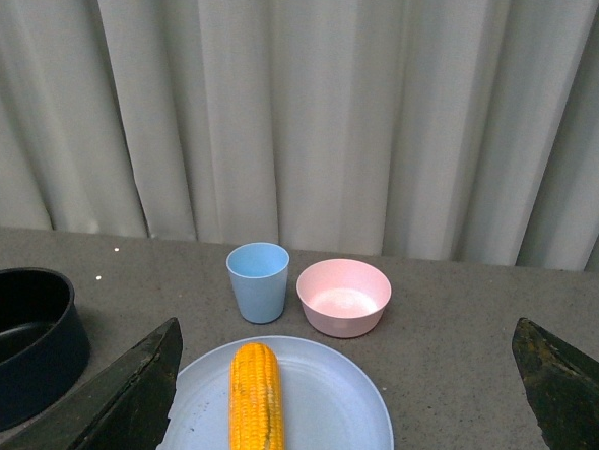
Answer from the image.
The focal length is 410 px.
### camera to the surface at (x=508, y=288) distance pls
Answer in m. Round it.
Approx. 0.58 m

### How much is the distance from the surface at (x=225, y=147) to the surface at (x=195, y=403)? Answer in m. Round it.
Approx. 0.35 m

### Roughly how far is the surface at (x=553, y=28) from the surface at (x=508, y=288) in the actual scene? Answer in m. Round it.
Approx. 0.34 m

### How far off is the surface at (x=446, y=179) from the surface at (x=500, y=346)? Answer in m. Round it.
Approx. 0.24 m

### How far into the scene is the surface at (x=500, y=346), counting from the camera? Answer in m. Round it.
Approx. 0.48 m

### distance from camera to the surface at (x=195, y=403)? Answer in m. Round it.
Approx. 0.40 m

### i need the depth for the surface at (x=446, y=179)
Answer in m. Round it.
Approx. 0.59 m

